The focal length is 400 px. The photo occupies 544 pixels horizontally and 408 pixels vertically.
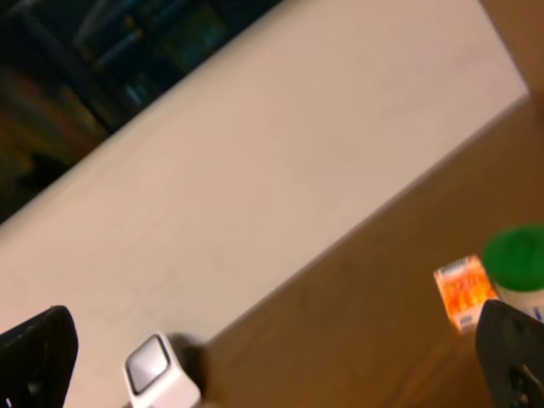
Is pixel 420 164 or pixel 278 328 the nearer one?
pixel 278 328

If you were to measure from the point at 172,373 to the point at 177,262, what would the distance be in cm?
17.2

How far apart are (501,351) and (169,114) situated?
58.9cm

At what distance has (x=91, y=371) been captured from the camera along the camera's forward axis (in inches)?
27.10

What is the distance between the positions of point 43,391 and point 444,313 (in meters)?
0.443

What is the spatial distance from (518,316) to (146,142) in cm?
59.9

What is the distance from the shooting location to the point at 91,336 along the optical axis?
674mm

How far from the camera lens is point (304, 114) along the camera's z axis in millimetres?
643

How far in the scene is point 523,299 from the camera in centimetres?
34.0

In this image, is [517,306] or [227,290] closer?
[517,306]

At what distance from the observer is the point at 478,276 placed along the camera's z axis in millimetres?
421

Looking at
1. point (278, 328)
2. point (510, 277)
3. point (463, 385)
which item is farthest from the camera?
point (278, 328)

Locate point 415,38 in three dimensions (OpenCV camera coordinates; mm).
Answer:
(236, -271, 644)

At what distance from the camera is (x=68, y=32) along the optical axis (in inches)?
46.90

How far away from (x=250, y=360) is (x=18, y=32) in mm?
1191

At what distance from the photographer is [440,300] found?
1.519 feet

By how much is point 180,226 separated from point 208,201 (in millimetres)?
62

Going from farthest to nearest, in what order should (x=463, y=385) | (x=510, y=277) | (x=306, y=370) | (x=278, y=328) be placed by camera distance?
(x=278, y=328) > (x=306, y=370) > (x=463, y=385) > (x=510, y=277)

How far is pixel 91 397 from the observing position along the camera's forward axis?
70.0cm

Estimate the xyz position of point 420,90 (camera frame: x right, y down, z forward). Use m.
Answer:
(0.252, -0.193, 0.667)

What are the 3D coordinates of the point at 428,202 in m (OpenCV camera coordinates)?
(0.247, -0.002, 0.629)

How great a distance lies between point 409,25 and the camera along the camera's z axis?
0.637 m

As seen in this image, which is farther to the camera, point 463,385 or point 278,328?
point 278,328
